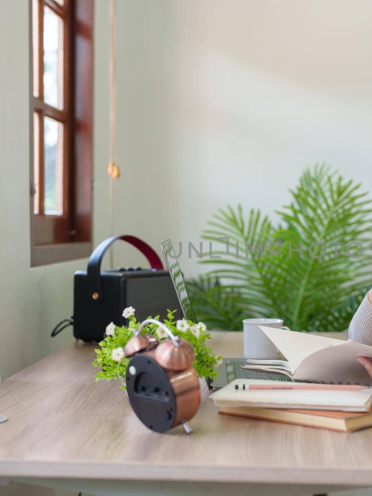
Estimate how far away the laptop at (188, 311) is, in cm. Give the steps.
Opposite edges: (164, 241), (271, 378)
Physical span across the line of sight ~ 34.7 cm
Apparent span = sqrt((271 - 164)**2 + (378 - 241)**2) = 174 px
Focal length ~ 640 px
Distance from the camera = focal length * physical span / apparent span = 640 * 34.7 / 174 = 127.6 cm
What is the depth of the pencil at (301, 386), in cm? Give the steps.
Opposite edges: (234, 386), (367, 387)
Physical span across the line of sight ~ 20.9 cm
Apparent span = sqrt((367 - 234)**2 + (387 - 386)**2) = 133 px
Distance from the camera = focal length * physical span / apparent span = 640 * 20.9 / 133 = 100.6 cm
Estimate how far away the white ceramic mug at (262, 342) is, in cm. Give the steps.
Opposite edges: (242, 328), (288, 328)
Physical span across the line of sight ~ 10.5 cm
Apparent span = 288 - 242 = 46 px
Distance from the camera = focal length * physical span / apparent span = 640 * 10.5 / 46 = 146.1 cm
